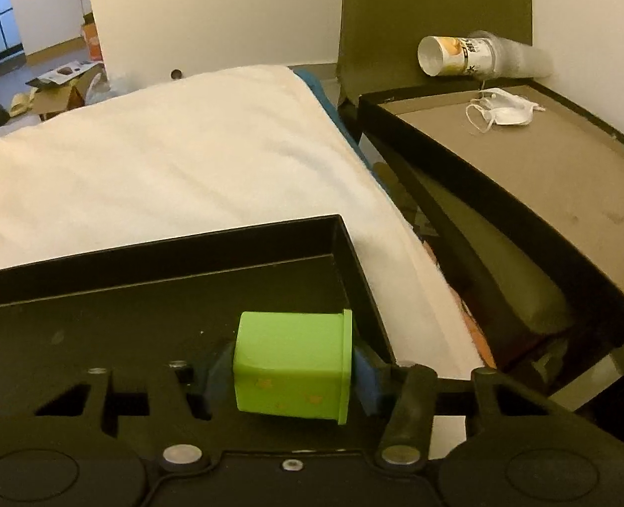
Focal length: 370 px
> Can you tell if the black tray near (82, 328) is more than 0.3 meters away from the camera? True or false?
false
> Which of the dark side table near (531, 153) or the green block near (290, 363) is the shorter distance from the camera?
the green block
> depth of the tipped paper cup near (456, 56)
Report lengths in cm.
around 41.1 centimeters
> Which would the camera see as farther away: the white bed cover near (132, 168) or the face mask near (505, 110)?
the face mask
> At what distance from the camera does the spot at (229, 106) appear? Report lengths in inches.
around 12.9 inches
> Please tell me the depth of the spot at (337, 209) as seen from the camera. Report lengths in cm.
around 23.8 centimeters
